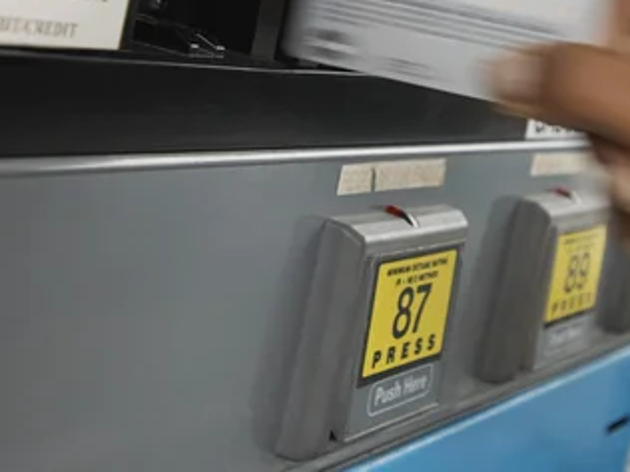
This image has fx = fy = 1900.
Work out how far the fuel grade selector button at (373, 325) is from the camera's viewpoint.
around 57.1 cm

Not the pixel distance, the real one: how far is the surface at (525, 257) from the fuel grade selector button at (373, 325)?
around 12.5 cm

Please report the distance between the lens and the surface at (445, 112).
around 62.7 cm

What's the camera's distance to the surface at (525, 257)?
around 68.4 cm

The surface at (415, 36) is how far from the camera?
around 48.8 cm

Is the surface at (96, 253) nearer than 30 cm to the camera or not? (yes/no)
no

